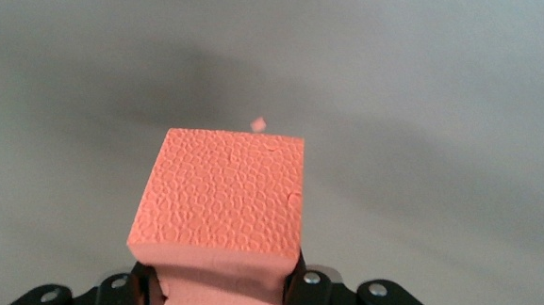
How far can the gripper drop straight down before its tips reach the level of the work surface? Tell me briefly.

The tips are 0.162 m up.

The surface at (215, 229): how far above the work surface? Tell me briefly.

Its height is 0.186 m.

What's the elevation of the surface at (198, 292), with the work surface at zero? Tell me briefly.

Its height is 0.190 m.

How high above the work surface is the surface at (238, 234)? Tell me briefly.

Its height is 0.185 m.

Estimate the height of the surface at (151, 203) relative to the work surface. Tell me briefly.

Its height is 0.183 m.

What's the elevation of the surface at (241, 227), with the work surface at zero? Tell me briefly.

It's 0.183 m up.

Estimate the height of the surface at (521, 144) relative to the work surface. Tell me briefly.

Its height is 0.000 m.

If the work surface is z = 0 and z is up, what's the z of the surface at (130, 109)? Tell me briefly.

It's 0.000 m up.

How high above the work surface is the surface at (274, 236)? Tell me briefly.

Its height is 0.183 m.

